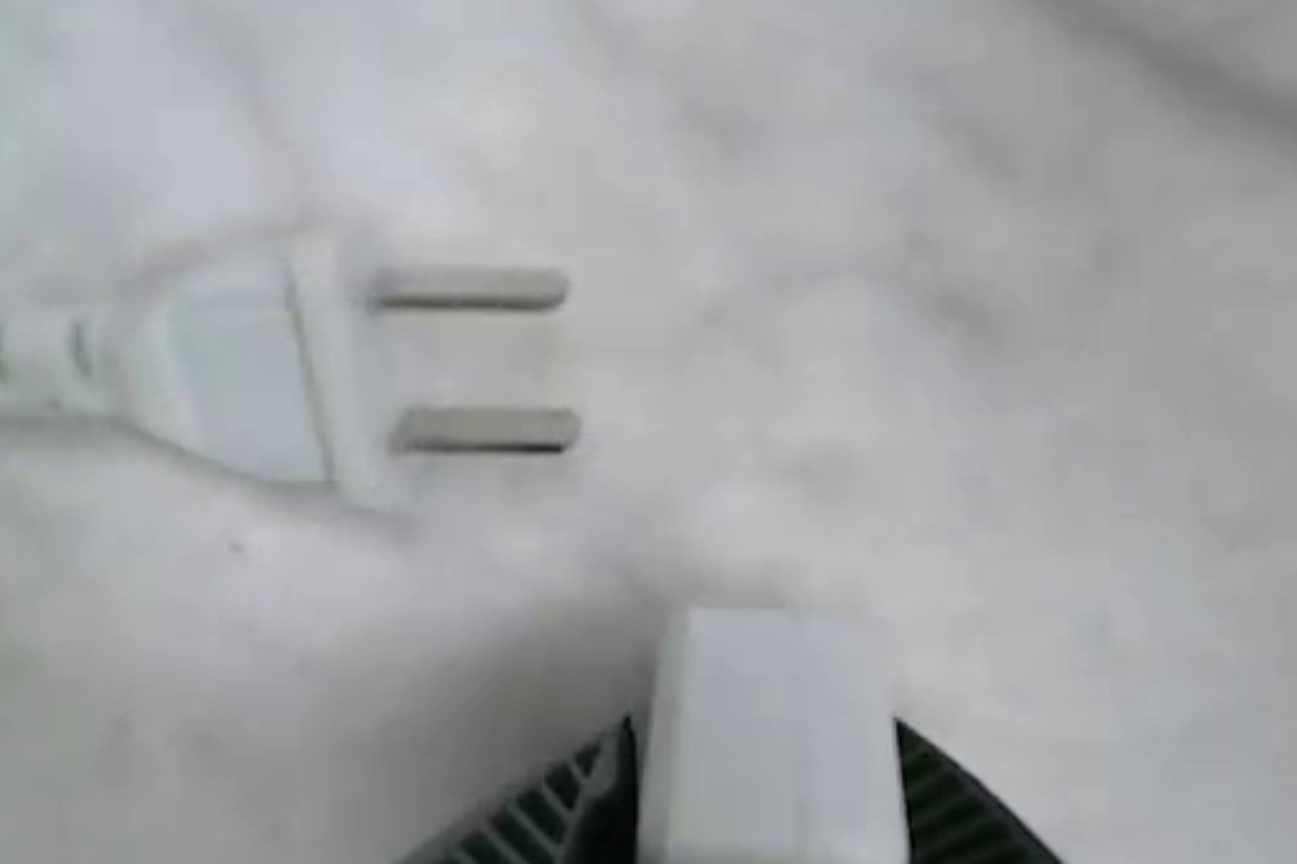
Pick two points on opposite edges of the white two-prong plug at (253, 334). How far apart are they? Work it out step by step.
Actual size: about 1.9 cm
Edges: (234, 470), (267, 242)
Apparent size = sqrt((267 - 234)^2 + (470 - 242)^2) = 230 px
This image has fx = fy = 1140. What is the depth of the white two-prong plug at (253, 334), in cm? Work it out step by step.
Depth = focal length * actual size / apparent size = 1140 * 1.9 / 230 = 9.4 cm
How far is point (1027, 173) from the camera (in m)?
0.099
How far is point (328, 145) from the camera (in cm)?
9.6
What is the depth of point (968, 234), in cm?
10.1
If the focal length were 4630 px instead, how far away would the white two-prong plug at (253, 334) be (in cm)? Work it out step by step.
Depth = focal length * actual size / apparent size = 4630 * 1.9 / 230 = 38.2 cm
